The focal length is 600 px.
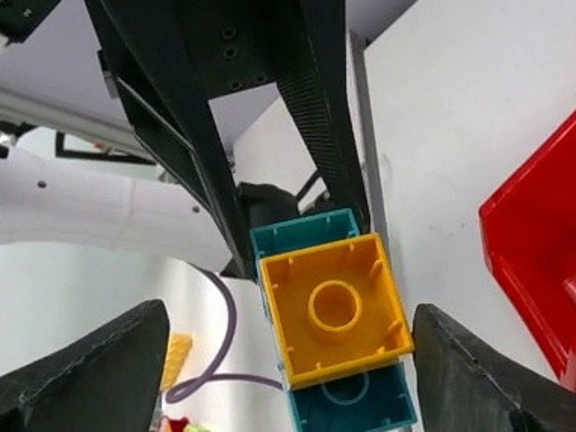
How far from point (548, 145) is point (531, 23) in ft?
0.620

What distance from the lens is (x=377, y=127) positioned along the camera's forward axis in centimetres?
63.8

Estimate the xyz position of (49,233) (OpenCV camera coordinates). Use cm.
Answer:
(-18.8, 1.4, 47.4)

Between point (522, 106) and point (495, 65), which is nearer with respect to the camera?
point (522, 106)

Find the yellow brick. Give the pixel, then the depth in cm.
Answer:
(331, 305), 15.0 cm

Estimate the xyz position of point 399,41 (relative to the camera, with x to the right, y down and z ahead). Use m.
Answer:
(0.120, -0.187, 0.641)

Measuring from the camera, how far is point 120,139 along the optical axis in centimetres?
85.3

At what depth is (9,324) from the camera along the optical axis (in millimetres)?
2111

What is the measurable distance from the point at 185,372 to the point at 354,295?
2.570 ft

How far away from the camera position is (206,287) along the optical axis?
0.889 metres

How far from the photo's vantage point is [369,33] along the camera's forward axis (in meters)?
0.725

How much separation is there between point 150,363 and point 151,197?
0.379 metres

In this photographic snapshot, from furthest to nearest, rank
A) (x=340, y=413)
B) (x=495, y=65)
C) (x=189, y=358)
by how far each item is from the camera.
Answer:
(x=189, y=358)
(x=495, y=65)
(x=340, y=413)

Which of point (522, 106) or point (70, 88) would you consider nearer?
point (522, 106)

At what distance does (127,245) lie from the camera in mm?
501

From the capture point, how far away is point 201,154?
164mm

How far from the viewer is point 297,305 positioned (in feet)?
0.488

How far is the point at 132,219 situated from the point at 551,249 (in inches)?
12.68
